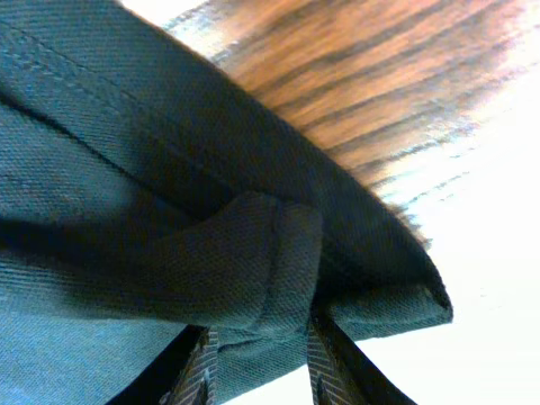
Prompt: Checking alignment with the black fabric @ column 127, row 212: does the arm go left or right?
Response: It's left for the black fabric @ column 127, row 212.

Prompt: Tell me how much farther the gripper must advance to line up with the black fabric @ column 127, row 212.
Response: 0.7 cm.

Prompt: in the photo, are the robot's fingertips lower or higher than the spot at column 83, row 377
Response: In the photo, the robot's fingertips appear higher than the spot at column 83, row 377.

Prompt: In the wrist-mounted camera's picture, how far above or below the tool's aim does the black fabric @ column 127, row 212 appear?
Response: Jog 3.2 cm up.

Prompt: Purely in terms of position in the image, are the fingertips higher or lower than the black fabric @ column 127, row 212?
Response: The fingertips are lower in the image.

